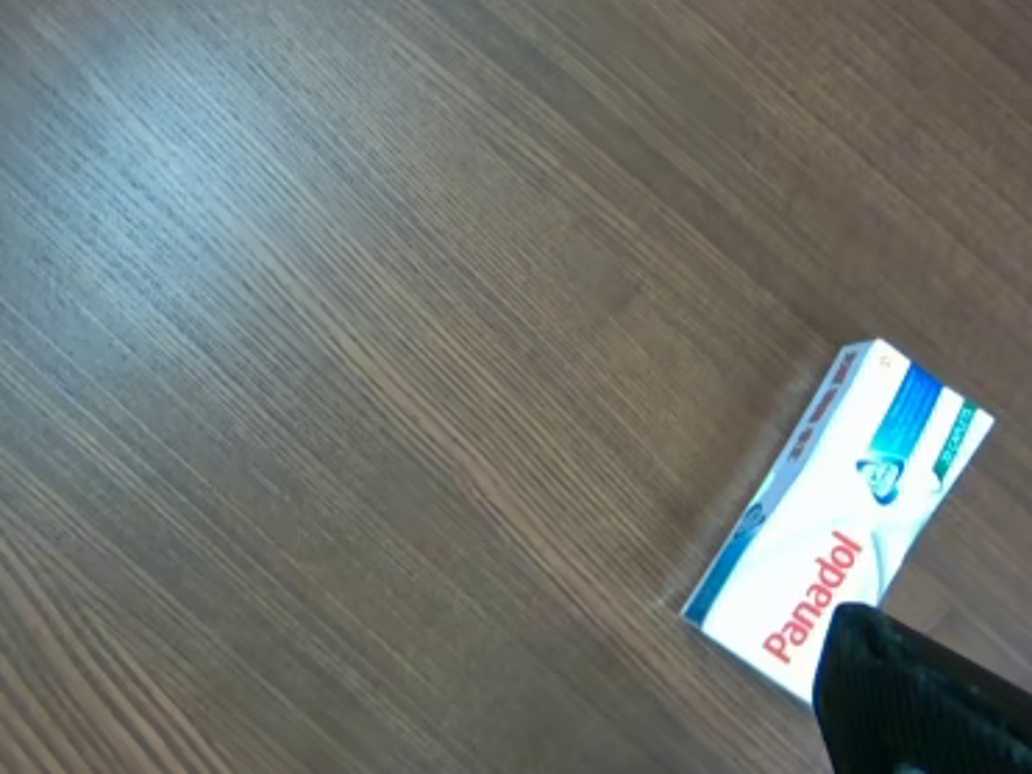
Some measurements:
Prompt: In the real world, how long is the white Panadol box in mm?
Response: 118

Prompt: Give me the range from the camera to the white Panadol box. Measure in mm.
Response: 309

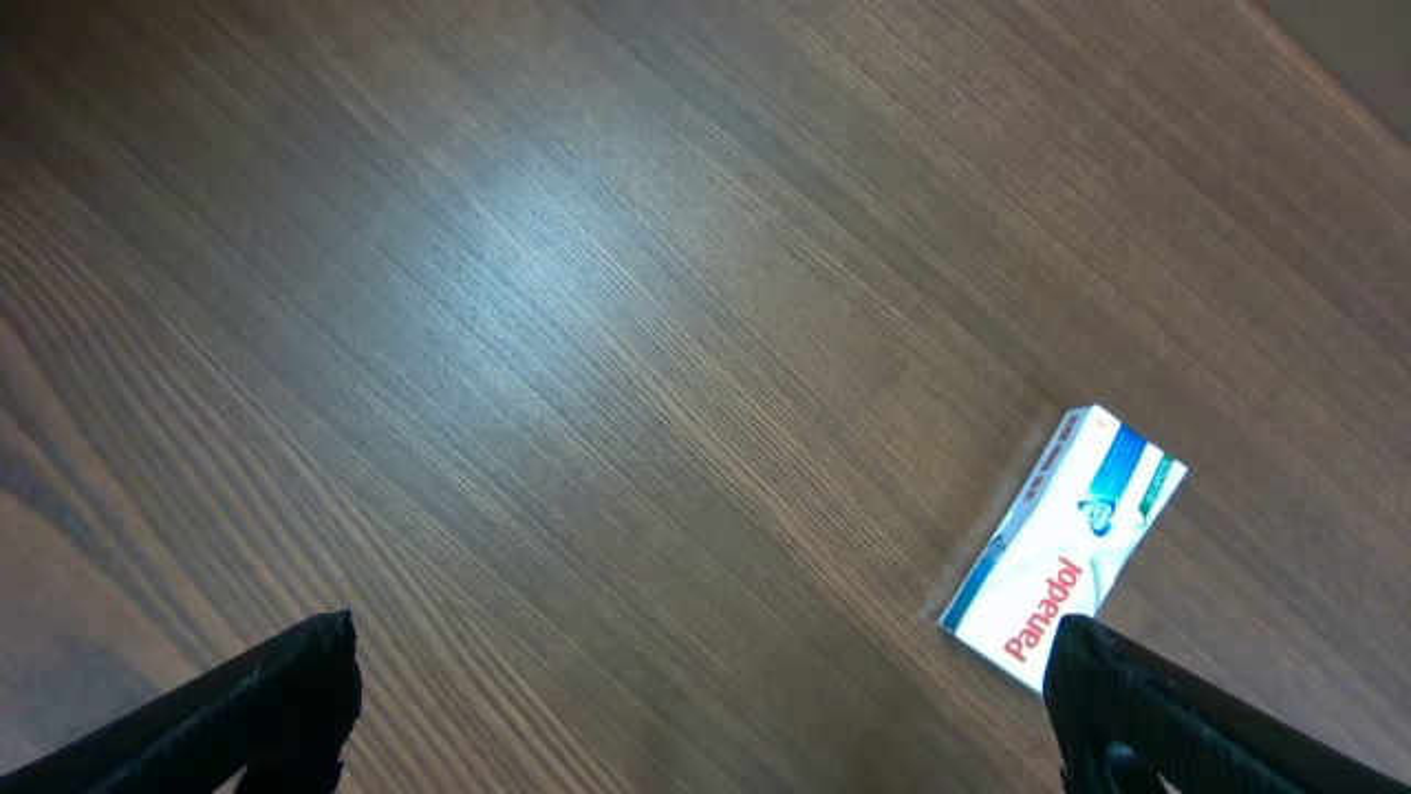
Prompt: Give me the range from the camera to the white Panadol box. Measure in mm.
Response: 309

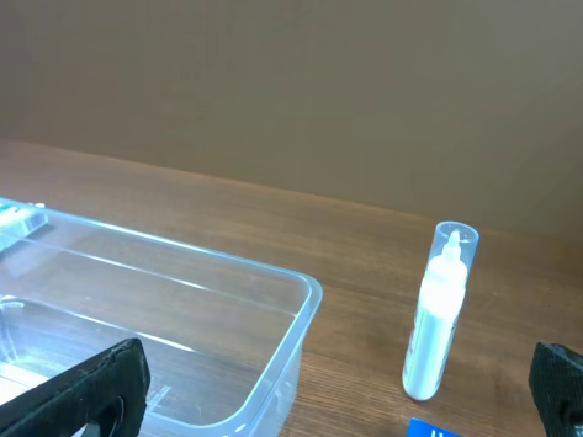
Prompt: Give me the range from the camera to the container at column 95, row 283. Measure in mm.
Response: 390

